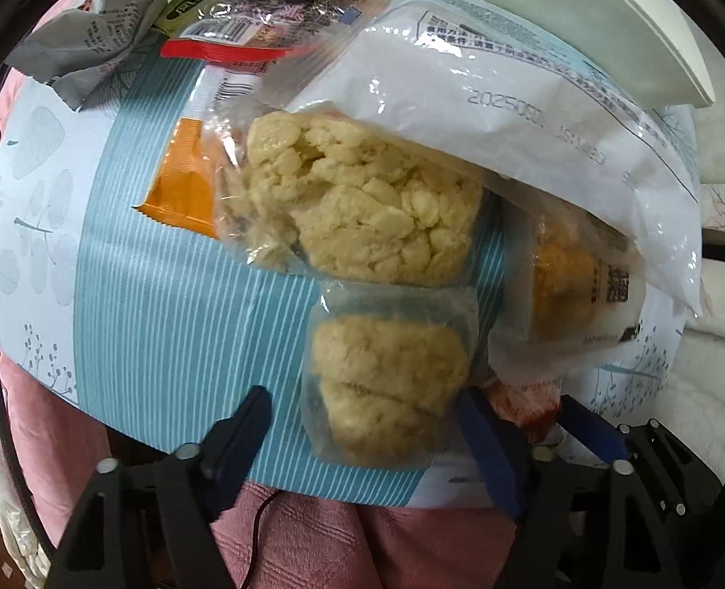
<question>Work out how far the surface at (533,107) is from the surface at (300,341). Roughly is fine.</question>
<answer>14 centimeters</answer>
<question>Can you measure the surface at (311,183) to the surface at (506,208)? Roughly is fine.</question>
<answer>9 centimeters</answer>
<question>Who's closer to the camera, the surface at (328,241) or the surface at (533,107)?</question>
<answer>the surface at (533,107)</answer>
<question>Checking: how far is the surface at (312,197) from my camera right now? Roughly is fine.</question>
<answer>10 centimeters</answer>
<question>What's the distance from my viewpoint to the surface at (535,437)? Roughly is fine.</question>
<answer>13 centimeters</answer>
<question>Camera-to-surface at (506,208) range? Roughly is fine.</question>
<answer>14 centimeters</answer>
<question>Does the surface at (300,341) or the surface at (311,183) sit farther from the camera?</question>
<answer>the surface at (300,341)</answer>
